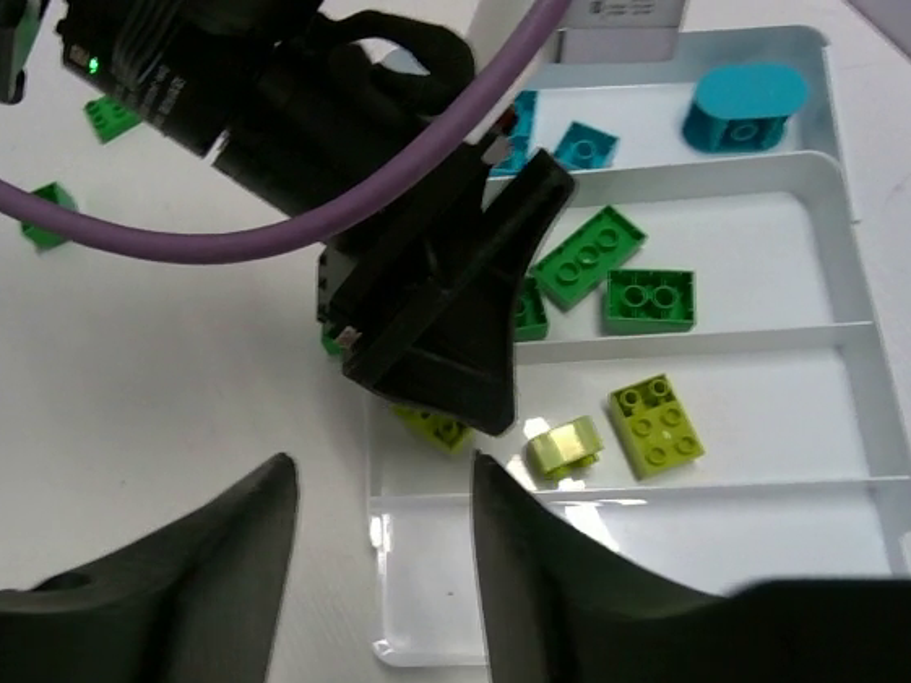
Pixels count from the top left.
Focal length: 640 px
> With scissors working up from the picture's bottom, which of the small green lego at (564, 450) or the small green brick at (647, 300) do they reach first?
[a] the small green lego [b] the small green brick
a
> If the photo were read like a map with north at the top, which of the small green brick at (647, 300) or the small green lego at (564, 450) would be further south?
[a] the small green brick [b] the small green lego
b
